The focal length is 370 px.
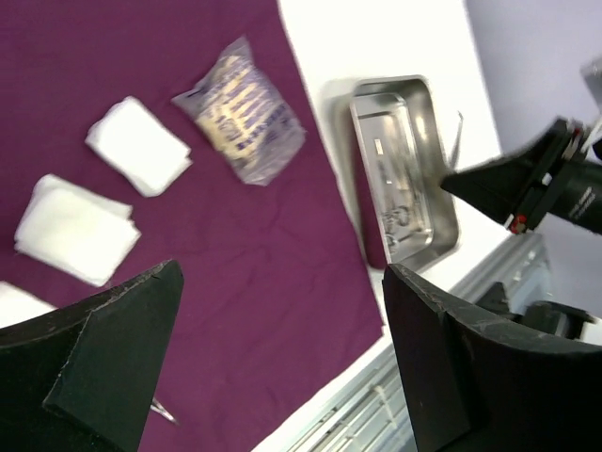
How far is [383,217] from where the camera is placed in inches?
19.10

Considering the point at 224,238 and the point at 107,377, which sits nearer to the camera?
the point at 107,377

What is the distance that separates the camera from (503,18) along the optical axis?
639 millimetres

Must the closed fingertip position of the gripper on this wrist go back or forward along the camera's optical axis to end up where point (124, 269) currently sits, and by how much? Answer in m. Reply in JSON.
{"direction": "forward", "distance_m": 0.150}

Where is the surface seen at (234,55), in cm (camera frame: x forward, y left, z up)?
(34.5, 5.6, 16.3)

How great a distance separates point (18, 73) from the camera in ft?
0.865

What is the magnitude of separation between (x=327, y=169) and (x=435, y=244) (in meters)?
0.211

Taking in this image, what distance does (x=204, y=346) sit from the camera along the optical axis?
0.337 m

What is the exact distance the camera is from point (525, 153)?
0.327 meters

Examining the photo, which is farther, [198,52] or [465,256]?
[465,256]

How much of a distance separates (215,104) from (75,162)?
0.408 ft

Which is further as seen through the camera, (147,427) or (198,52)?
(198,52)

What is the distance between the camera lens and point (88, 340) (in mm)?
85

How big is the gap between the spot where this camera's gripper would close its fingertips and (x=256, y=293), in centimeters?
22.8

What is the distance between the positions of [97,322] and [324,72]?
1.359 ft

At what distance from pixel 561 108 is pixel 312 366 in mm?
614

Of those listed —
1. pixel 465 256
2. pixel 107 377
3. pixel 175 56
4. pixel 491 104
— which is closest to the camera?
pixel 107 377

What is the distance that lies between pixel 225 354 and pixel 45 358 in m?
0.294

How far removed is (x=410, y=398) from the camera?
0.376 ft

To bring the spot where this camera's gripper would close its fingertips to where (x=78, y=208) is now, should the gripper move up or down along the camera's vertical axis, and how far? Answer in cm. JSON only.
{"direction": "up", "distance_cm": 3.2}

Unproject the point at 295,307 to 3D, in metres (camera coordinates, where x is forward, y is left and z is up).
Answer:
(0.398, -0.002, -0.084)

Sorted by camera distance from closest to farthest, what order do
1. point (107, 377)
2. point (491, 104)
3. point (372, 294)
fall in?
point (107, 377) → point (372, 294) → point (491, 104)

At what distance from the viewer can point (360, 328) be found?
0.452 m

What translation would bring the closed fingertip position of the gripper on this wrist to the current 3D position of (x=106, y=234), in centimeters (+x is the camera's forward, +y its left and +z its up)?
(13.4, 13.9, 1.3)

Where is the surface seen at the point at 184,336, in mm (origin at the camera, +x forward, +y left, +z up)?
(327, 97, -95)

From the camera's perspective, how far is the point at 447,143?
58.2 centimetres

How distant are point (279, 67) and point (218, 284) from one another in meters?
0.239
